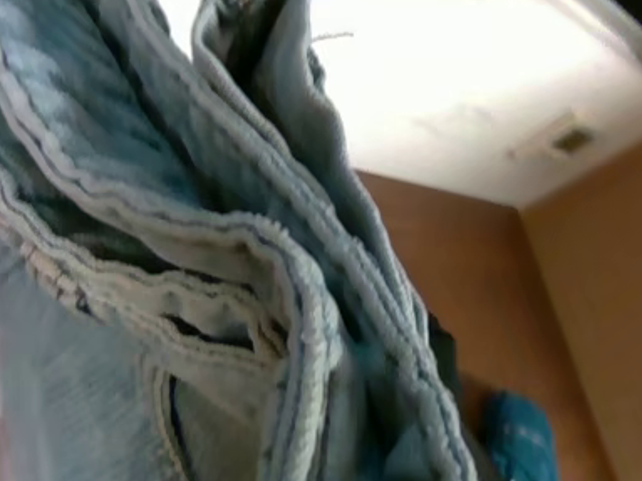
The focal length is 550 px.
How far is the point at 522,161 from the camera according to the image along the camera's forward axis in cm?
92.8

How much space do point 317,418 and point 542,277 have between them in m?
1.080

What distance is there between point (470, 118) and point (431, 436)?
30.26 inches

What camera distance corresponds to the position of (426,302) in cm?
80.2

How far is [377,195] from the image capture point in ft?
2.780

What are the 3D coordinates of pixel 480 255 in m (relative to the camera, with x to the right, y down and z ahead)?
(0.286, 0.027, 0.950)

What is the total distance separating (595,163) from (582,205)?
0.281 feet

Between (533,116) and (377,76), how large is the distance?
0.985ft

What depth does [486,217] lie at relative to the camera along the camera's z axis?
3.351 feet

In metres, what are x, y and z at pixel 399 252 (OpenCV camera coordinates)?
(0.121, 0.018, 0.818)

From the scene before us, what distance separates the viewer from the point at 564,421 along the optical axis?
0.881 meters

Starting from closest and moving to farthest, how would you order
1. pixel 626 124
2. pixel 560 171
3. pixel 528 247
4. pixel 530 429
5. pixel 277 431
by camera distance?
pixel 277 431, pixel 530 429, pixel 626 124, pixel 560 171, pixel 528 247

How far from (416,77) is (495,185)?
15.50 inches

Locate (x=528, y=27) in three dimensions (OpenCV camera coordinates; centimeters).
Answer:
(25.3, -25.9, 64.0)

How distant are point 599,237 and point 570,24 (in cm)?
48.2

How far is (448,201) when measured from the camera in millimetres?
962

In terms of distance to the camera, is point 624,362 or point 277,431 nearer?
point 277,431

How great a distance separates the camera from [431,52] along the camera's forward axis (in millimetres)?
642

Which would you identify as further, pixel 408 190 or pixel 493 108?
pixel 408 190

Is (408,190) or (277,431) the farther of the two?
(408,190)

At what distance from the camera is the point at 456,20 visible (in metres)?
0.606

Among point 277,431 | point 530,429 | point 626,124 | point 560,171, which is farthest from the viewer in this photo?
point 560,171

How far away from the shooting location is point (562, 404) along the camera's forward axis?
35.34 inches
